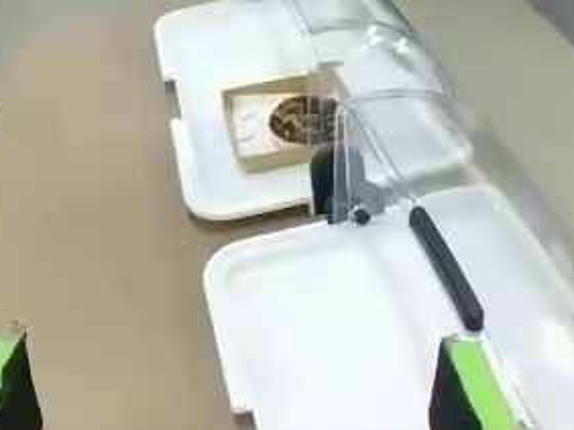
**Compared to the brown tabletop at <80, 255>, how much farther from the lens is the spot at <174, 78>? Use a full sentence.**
The depth of the spot at <174, 78> exceeds that of the brown tabletop at <80, 255> by 185 mm.

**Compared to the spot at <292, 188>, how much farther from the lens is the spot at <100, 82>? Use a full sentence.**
The depth of the spot at <100, 82> exceeds that of the spot at <292, 188> by 225 mm.

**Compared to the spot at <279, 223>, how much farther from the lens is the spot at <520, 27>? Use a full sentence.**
The depth of the spot at <520, 27> exceeds that of the spot at <279, 223> by 1712 mm.

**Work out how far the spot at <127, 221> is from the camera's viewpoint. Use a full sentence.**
Along the camera's viewing axis, the spot at <127, 221> is 767 mm out.

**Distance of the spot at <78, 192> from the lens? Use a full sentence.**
Seen from the camera, the spot at <78, 192> lies at a depth of 808 mm.

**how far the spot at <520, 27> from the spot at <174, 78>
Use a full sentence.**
The spot at <174, 78> lies at a distance from the spot at <520, 27> of about 1874 mm.

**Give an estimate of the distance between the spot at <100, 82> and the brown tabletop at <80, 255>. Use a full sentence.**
The segment joining the spot at <100, 82> and the brown tabletop at <80, 255> has a length of 329 mm.

